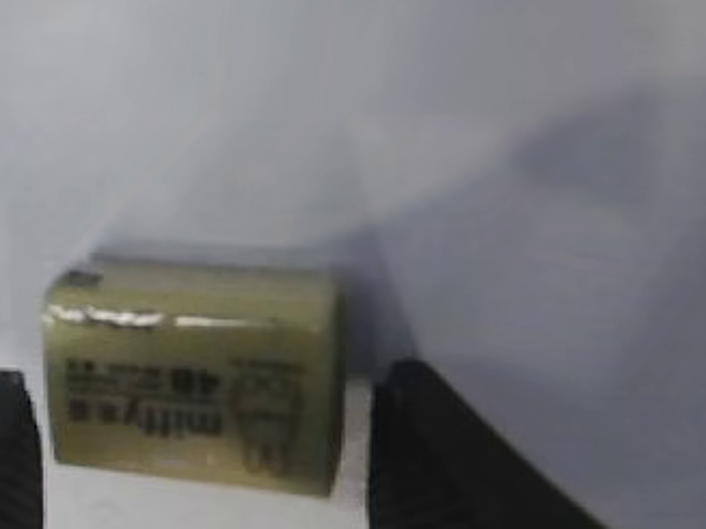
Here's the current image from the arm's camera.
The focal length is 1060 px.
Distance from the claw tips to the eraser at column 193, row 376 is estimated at 1.6 centimetres.
